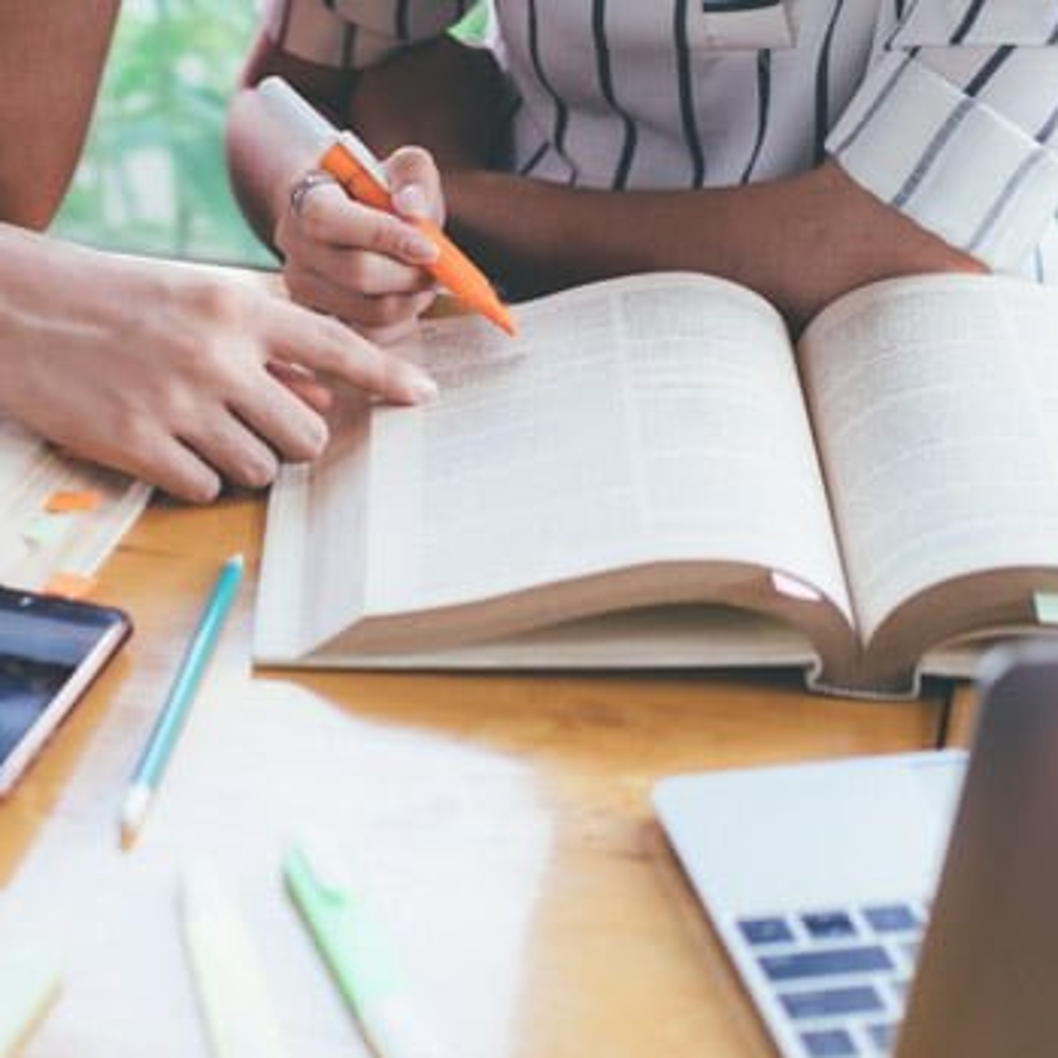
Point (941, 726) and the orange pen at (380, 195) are 0.4m apart.
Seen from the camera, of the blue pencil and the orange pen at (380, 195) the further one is the orange pen.
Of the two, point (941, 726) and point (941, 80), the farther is point (941, 80).
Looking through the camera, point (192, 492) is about 1.2m away.
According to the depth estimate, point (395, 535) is 1.2m from the camera.
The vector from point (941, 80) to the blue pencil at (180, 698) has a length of 0.5m.
